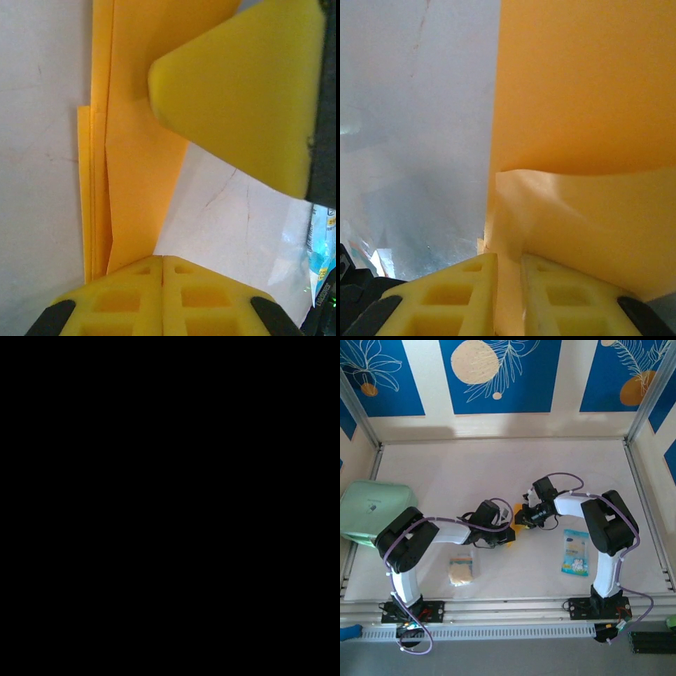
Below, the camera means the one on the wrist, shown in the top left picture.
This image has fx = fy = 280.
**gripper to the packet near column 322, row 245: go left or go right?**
right

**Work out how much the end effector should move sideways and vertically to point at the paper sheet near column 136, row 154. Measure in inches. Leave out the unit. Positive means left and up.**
(0.3, 1.6)

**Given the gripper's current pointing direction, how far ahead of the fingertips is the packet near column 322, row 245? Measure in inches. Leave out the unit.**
4.2

